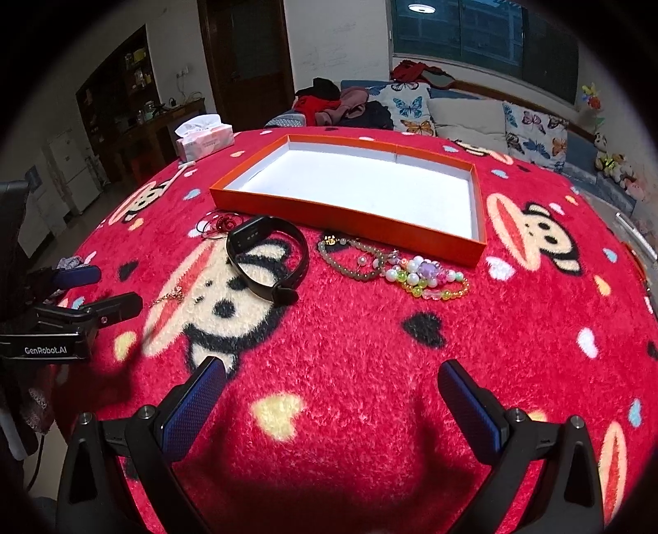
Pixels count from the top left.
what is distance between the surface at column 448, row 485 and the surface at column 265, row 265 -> about 213 millimetres
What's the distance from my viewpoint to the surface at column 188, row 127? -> about 431 millimetres
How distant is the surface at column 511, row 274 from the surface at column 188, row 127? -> about 652 millimetres
